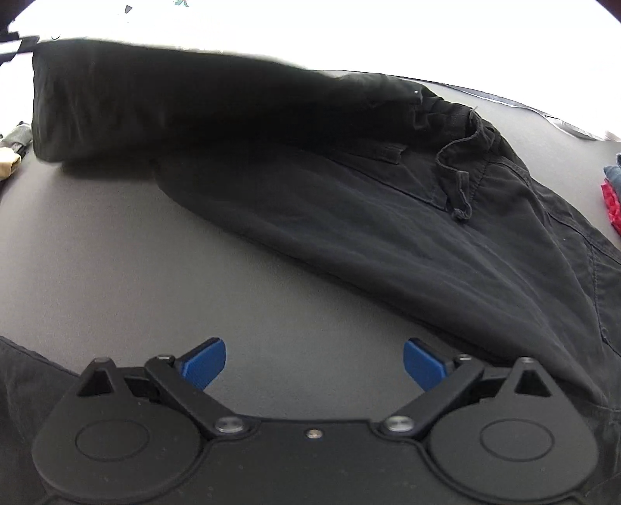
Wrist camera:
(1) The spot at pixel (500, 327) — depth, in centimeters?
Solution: 14.0
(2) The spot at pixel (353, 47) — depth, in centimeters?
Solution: 29.1
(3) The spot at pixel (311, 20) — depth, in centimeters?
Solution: 27.1
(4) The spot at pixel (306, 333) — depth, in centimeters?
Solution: 18.5
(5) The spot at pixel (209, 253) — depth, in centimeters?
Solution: 21.2
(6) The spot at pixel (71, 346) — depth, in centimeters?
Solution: 16.9
